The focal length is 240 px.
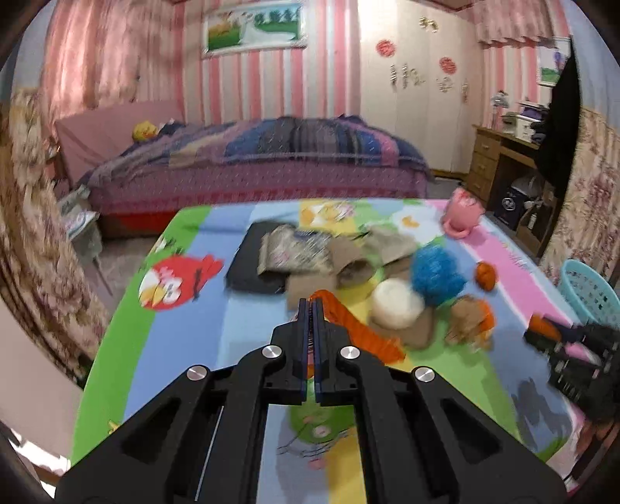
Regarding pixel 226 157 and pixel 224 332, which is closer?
pixel 224 332

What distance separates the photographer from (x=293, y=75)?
2336 mm

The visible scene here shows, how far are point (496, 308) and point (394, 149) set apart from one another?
98.4cm

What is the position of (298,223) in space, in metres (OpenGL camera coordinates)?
(-0.019, 0.040, -0.415)

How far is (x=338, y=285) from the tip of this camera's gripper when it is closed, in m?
0.160

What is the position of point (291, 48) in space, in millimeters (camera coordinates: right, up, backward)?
(-223, 2367, -2130)

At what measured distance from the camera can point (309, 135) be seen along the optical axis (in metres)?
1.084

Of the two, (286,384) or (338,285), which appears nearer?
(286,384)

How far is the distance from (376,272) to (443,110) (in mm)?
2684

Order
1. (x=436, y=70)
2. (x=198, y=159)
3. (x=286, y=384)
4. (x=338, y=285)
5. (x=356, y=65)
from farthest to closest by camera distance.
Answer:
(x=356, y=65) > (x=436, y=70) > (x=198, y=159) > (x=338, y=285) > (x=286, y=384)

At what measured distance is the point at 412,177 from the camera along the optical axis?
1.070 meters

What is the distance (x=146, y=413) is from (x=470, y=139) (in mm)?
3183

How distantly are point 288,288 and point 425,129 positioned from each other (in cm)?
265.6

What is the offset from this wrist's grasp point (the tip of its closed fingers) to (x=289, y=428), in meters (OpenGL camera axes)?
(-0.016, -0.113, -0.023)

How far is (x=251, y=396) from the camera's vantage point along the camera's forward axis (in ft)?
0.184

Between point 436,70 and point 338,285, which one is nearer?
point 338,285

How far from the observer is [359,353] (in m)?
0.076

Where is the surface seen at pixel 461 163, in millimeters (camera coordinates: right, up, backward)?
(1822, 1000, -2341)

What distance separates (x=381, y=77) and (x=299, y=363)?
2604 millimetres

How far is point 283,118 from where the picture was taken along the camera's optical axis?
238.0 cm

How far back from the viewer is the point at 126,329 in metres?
0.219

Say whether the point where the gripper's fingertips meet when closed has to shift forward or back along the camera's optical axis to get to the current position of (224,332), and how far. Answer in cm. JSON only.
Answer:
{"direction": "forward", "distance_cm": 10.4}

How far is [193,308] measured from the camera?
25.9 centimetres

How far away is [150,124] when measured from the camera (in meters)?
1.697

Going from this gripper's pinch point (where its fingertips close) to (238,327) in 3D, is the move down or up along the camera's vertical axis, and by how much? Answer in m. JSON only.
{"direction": "down", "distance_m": 0.052}

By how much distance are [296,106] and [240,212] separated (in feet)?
8.776

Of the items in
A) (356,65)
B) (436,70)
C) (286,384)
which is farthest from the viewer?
(356,65)
